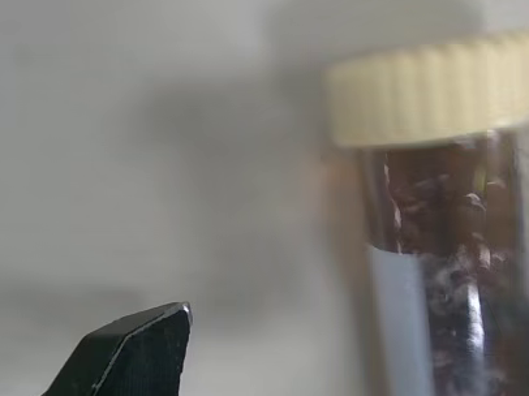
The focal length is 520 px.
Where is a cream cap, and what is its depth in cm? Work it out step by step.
Pixel: (422, 94)
Opposite edges: (435, 46), (451, 137)
Size in pixels = sqrt((451 - 435)^2 + (137 - 46)^2) = 92 px
True size: about 1.4 cm
Distance = focal length * true size / size in pixels = 520 * 1.4 / 92 = 7.9 cm
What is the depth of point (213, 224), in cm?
11.5
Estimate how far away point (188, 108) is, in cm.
10.7
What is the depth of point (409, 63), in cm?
7.9
